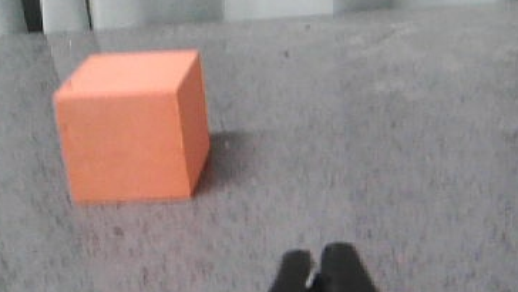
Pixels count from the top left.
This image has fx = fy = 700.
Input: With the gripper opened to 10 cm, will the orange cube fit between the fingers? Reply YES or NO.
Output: YES.
